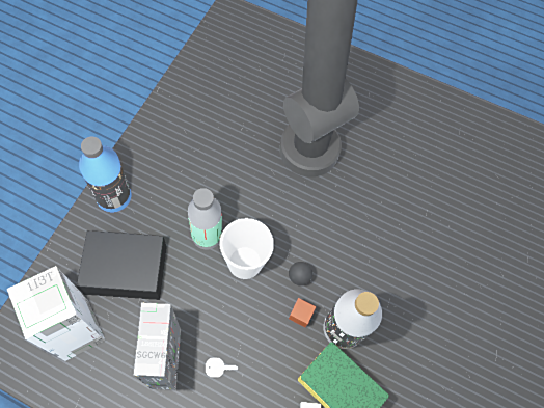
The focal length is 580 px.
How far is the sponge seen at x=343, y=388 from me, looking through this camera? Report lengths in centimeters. 87.7 cm.
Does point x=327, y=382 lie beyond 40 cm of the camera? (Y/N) Y.
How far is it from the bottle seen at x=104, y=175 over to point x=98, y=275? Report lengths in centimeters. 15.8 cm.
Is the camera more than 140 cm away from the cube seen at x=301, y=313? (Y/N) N.
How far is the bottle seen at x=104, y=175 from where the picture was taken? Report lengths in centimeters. 87.9 cm.
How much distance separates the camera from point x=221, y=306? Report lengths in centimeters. 95.1 cm.
